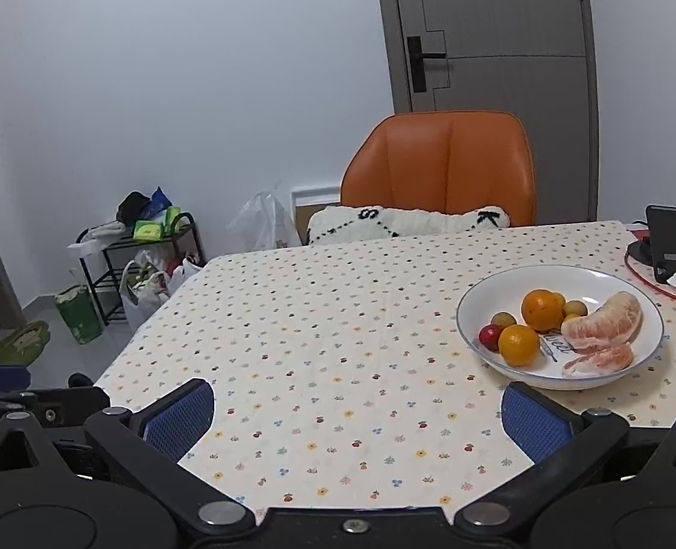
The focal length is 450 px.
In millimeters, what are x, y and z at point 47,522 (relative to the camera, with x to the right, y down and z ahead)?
(-41, 34, 46)

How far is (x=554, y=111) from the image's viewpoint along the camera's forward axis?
1661mm

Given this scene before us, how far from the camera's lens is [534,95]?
164.9 cm

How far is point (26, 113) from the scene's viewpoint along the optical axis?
196.6 cm

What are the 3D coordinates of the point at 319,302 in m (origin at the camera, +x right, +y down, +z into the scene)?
(-0.023, 0.036, 0.574)

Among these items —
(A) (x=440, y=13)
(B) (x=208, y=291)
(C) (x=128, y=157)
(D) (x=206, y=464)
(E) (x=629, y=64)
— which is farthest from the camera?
(C) (x=128, y=157)

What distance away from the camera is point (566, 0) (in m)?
1.438

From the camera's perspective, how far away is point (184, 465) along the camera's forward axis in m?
0.342

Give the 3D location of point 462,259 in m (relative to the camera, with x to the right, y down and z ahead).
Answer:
(0.174, -0.021, 0.619)

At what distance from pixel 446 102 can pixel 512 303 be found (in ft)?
4.869

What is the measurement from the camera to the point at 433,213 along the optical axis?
0.961 metres

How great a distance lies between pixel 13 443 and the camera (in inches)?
2.72

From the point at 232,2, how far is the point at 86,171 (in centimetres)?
115.7

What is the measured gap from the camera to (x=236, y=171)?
6.523 feet

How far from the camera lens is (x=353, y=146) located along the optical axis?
187.7 cm

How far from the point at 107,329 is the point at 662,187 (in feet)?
8.380

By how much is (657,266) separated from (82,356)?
2284 mm

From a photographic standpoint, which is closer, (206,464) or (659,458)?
(659,458)

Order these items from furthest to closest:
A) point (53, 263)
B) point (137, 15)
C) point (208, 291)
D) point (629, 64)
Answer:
point (53, 263) > point (137, 15) > point (629, 64) > point (208, 291)

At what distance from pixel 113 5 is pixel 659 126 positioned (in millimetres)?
2341

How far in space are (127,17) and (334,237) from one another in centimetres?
166.2

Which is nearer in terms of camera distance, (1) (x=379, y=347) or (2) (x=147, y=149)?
(1) (x=379, y=347)

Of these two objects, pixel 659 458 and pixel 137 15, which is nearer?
pixel 659 458
